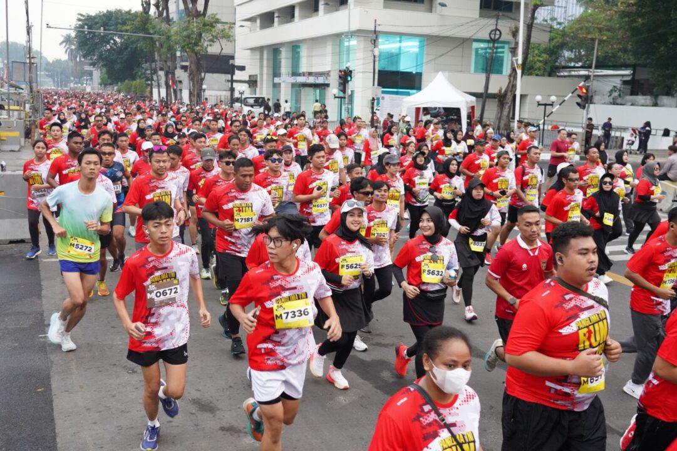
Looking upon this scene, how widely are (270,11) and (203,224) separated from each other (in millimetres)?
59326

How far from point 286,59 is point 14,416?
6040 cm

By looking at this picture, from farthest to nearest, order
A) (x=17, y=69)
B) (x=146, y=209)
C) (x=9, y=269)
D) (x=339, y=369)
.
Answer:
1. (x=17, y=69)
2. (x=9, y=269)
3. (x=339, y=369)
4. (x=146, y=209)

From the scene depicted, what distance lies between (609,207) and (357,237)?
5136 mm

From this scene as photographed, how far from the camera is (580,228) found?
13.0ft

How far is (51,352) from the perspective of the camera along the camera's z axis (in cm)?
736

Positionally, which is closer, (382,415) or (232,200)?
(382,415)

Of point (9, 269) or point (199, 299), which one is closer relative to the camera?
point (199, 299)

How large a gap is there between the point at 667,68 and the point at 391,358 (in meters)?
41.4

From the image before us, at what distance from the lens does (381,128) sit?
34.8 m

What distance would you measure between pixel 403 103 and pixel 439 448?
30.4 m

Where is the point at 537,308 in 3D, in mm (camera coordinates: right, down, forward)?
(1097, 457, 3824)

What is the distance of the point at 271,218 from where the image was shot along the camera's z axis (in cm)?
480

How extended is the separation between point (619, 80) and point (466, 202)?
50.1 m

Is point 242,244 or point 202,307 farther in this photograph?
point 242,244

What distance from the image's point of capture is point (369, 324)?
8.88 metres

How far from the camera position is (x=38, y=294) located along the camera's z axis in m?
9.50

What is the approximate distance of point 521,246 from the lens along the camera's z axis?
20.2ft

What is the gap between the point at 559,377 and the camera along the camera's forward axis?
3.94 meters

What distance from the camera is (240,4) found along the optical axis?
243ft

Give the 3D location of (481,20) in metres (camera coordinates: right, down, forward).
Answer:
(10.90, -15.65, 52.97)

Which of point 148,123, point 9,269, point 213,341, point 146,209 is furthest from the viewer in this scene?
point 148,123

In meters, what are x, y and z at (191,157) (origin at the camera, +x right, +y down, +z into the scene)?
(-2.71, -1.25, 12.77)
